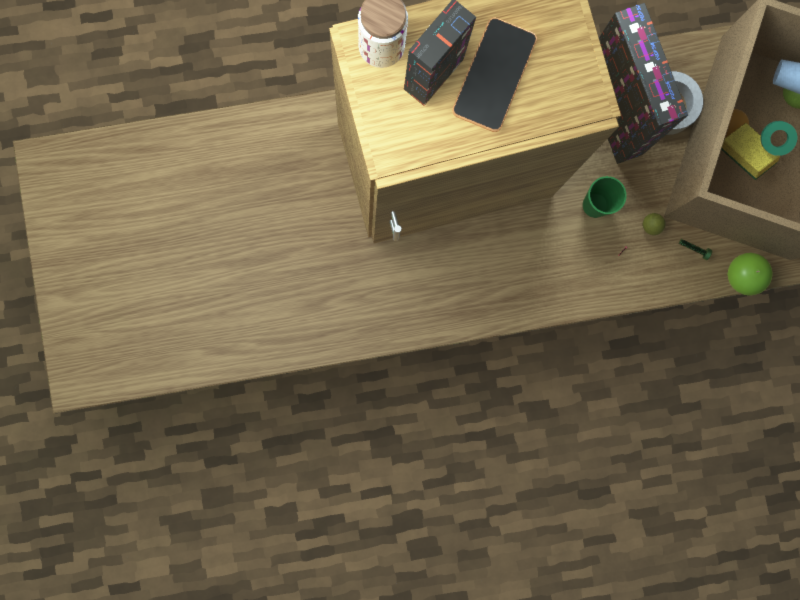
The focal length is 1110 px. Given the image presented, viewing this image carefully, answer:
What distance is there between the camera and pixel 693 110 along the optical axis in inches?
83.51

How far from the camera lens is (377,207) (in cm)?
172.1

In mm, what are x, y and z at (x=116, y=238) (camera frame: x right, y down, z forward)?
(-538, -117, 2110)

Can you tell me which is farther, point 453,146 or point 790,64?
point 790,64

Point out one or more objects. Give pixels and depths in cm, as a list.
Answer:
- box [639,83]: 187.1 cm

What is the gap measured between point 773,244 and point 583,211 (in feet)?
1.171

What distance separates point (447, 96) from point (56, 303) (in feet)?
3.051

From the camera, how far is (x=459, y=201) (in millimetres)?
1884

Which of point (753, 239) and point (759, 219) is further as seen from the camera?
point (753, 239)

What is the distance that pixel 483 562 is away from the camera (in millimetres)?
2699

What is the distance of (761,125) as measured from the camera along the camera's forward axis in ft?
7.118

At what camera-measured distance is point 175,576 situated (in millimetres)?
2671

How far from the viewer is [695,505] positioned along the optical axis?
8.952 ft

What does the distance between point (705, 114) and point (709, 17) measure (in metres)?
0.860

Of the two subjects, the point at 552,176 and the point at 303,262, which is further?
the point at 303,262

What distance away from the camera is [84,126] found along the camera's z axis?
275.9 cm

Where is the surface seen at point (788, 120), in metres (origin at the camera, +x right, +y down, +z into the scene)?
(0.759, -0.351, 2.172)

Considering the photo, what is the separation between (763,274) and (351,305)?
0.773 m
